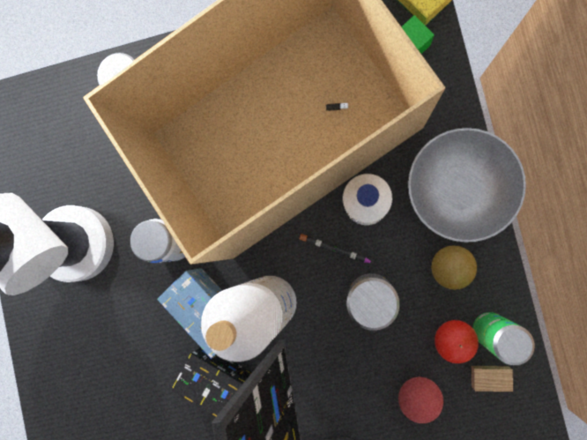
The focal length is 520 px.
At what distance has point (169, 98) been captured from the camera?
0.810 meters

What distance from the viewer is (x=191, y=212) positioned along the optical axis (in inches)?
31.16

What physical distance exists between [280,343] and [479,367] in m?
0.318

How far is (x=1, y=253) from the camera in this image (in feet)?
2.181

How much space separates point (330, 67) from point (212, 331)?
1.658 ft

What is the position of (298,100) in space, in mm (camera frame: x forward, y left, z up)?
(861, -8, 200)

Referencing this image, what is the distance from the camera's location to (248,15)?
2.392ft

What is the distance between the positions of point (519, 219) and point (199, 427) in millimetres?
1231

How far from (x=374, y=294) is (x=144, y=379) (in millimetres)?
426

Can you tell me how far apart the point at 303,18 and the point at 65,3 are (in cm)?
144.1

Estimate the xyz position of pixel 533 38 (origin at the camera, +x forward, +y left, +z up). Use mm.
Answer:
(1217, -573, 433)

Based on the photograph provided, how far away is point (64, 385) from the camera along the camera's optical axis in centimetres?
89.4

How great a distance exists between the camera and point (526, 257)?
1.660 m

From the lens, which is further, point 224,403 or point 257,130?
point 257,130

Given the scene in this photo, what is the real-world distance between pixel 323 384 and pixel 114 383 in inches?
13.98

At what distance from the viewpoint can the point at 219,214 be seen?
87.0cm

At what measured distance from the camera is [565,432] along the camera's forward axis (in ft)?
2.586

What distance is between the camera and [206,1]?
1.836 m

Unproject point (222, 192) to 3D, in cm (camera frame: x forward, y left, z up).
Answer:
(87.1, 11.9, 4.6)
